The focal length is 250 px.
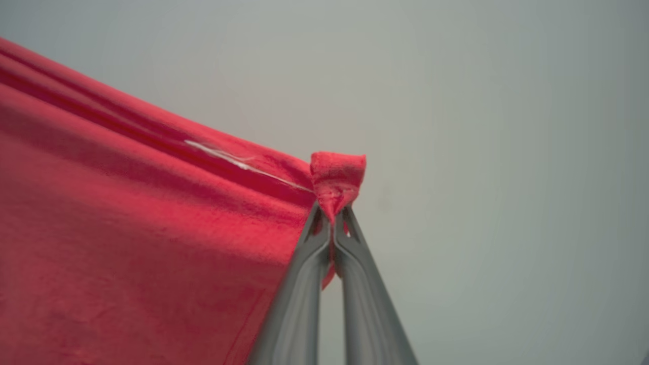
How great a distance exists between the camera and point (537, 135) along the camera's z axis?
0.312 metres

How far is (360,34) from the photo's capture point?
37.9cm

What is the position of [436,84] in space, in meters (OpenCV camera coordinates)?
(0.163, -0.139, 0.357)

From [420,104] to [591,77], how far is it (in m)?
0.226

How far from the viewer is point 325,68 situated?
1.259 feet

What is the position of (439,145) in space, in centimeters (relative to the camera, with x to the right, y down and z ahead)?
(16.8, -5.1, 35.7)

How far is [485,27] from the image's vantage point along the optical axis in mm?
328

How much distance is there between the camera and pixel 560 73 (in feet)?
1.025

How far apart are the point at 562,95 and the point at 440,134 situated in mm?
157

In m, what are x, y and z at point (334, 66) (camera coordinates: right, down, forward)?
(0.017, -0.176, 0.383)

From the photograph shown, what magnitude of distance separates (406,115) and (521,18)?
0.192 metres

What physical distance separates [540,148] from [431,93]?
155mm

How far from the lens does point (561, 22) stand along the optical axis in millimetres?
311

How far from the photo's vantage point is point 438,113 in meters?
0.358

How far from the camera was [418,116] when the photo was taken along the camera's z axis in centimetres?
36.2

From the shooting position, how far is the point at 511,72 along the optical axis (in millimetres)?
325

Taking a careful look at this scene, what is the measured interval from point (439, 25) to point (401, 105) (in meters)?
0.117
